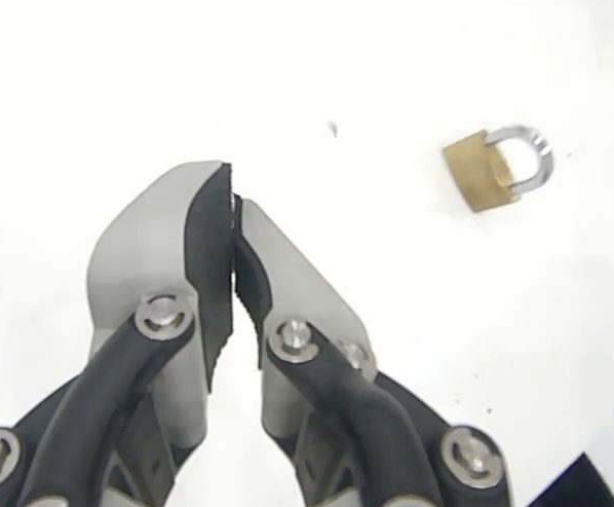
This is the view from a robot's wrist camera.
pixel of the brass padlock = (484, 171)
